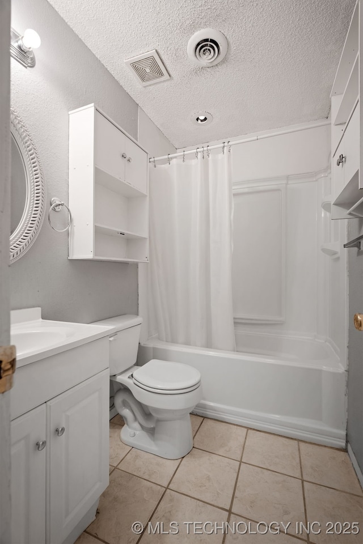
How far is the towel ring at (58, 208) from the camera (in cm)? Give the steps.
Edge pixels: (58, 198), (58, 232)
Actual size ≈ 18.2 cm
Apparent size = 232 - 198 = 34 px
Focal length ≈ 250 px
Distance from the camera = focal length * actual size / apparent size = 250 * 18.2 / 34 = 133.8 cm
